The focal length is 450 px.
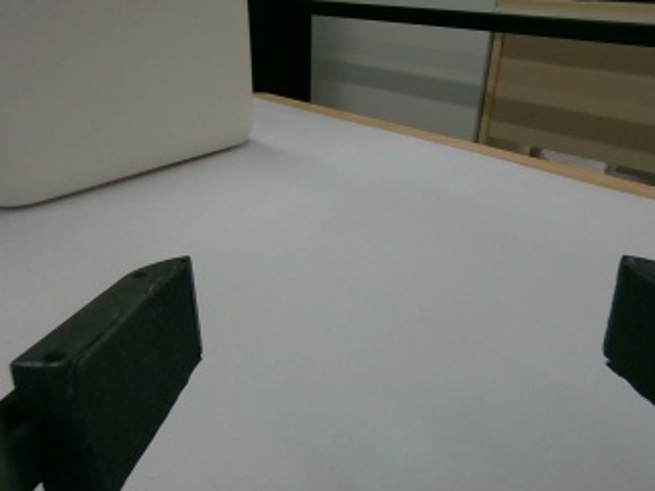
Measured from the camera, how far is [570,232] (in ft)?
1.00

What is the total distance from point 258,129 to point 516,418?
421 mm

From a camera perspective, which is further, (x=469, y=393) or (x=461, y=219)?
(x=461, y=219)

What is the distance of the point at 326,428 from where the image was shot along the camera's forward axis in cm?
17.3

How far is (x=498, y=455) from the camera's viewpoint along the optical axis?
0.16 m

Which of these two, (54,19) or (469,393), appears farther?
(54,19)

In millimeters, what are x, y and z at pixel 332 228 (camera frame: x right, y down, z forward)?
(4, -12, 313)

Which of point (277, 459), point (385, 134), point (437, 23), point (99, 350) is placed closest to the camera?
point (99, 350)

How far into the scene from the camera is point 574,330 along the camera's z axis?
0.22m

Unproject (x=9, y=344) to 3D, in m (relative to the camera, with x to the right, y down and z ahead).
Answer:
(-0.148, 0.047, 0.219)

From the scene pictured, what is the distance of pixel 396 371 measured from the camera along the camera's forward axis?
7.77 inches

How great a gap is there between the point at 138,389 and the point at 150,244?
0.786 ft

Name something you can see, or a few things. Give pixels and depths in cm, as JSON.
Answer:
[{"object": "bare white tabletop", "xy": [391, 224], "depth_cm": 31.8}, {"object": "bin", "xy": [84, 93], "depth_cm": 33.1}]

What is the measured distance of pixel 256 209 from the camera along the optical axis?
1.113 feet

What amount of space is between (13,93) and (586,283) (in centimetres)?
37.9

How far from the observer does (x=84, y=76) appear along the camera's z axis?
326 millimetres

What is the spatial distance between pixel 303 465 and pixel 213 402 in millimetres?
49

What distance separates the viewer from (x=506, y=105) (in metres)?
1.42
